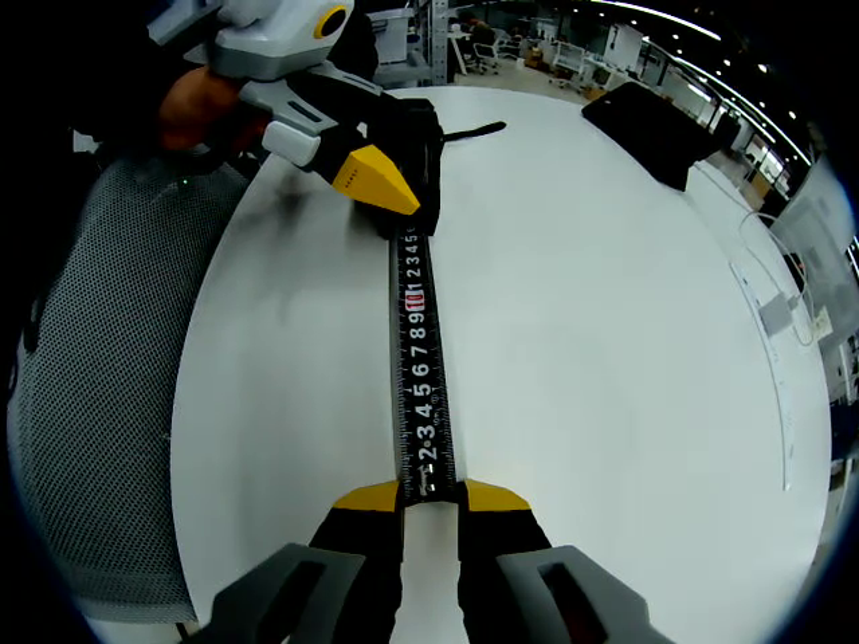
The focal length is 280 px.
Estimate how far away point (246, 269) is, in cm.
18.5
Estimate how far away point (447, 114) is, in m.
0.285
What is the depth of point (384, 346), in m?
0.154
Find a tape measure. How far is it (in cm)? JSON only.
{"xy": [424, 439], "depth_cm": 11.3}
